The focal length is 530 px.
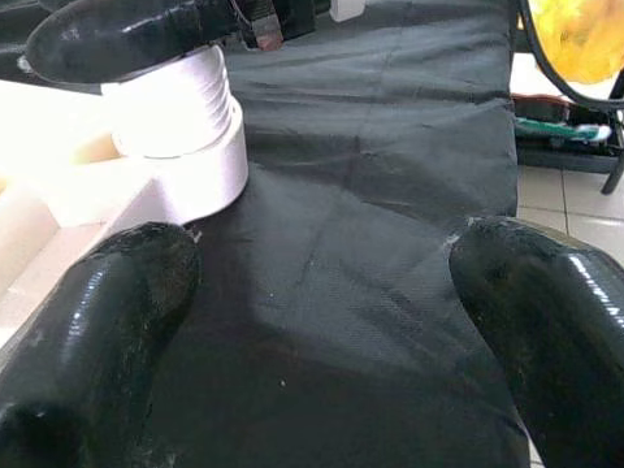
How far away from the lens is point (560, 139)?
3.392 feet

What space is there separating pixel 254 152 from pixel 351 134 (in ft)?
0.17

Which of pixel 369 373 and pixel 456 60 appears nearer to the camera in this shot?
pixel 369 373

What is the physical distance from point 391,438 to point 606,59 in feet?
2.99

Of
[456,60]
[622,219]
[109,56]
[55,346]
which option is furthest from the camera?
[622,219]

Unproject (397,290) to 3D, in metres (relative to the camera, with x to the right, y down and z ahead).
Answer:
(0.033, 0.022, 0.211)

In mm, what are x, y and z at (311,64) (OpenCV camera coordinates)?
(0, -110, 343)

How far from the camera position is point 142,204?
0.22 metres

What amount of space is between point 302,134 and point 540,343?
0.749ft

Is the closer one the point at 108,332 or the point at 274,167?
the point at 108,332

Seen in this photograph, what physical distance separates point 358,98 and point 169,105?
0.14 metres

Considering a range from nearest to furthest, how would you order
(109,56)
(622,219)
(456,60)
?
1. (109,56)
2. (456,60)
3. (622,219)

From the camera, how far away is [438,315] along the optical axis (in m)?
0.20

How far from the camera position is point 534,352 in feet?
0.25

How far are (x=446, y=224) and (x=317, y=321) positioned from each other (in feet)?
0.24

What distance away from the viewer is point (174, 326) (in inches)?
3.44

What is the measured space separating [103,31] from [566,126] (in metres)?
1.03

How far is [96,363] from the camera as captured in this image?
0.197ft

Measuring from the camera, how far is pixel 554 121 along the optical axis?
3.424ft

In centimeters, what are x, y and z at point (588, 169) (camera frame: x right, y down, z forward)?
(51.5, -12.0, 101.6)

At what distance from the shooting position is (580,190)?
1.01 meters

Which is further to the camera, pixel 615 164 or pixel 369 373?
pixel 615 164

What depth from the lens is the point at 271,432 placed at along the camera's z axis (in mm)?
176
